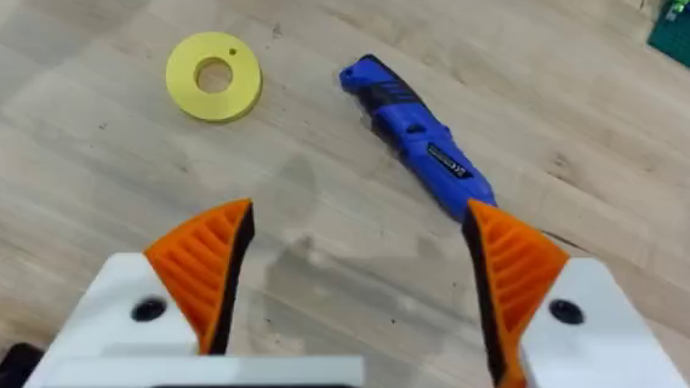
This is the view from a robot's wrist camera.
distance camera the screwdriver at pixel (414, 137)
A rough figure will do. 42 centimetres.
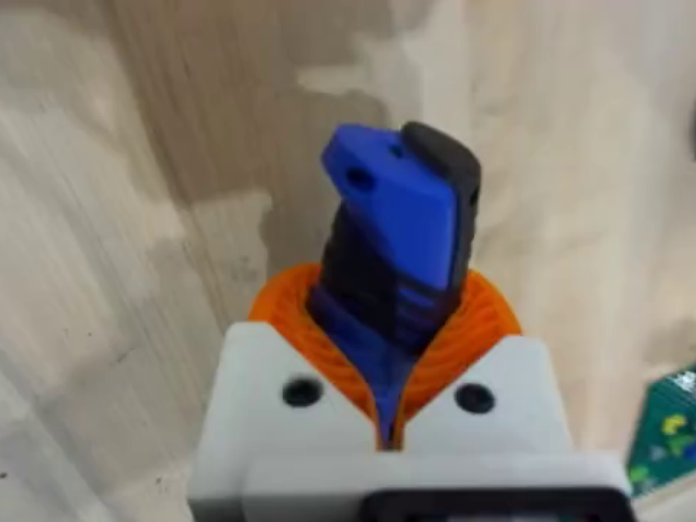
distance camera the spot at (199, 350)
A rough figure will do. 27 centimetres.
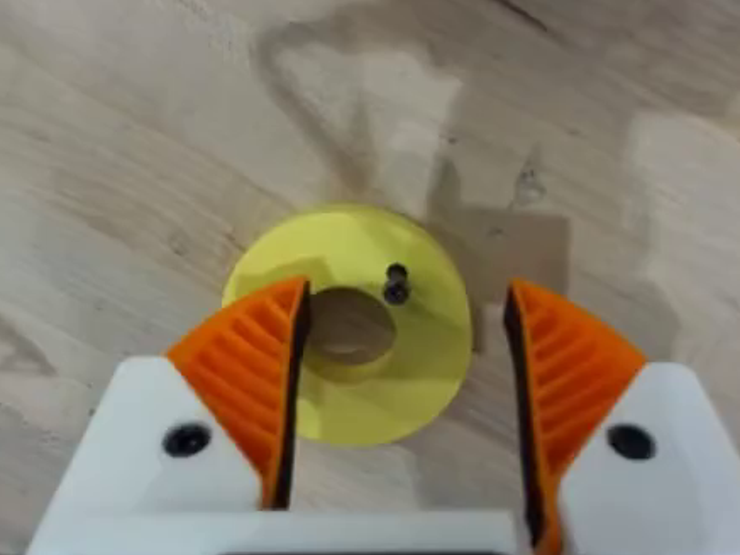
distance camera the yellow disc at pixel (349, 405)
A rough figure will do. 23 centimetres.
